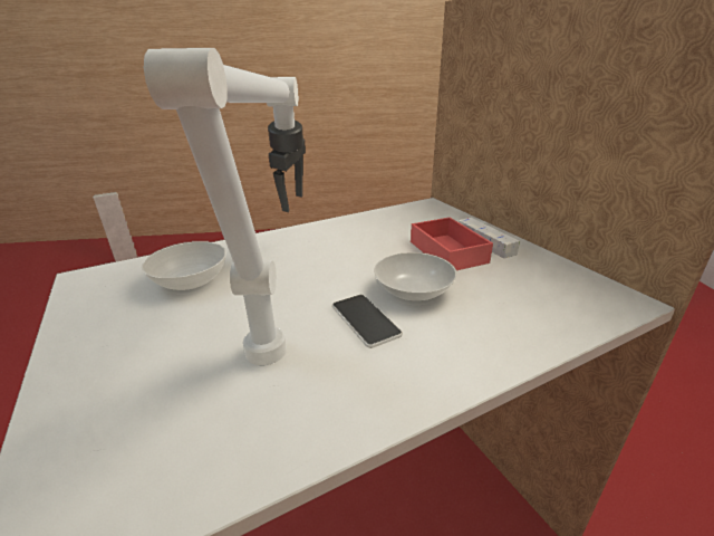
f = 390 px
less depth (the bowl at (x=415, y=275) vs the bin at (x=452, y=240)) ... the bowl
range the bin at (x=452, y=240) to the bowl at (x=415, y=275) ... 9.1 inches
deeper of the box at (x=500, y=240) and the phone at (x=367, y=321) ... the box
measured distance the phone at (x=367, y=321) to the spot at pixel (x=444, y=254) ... 11.1 inches
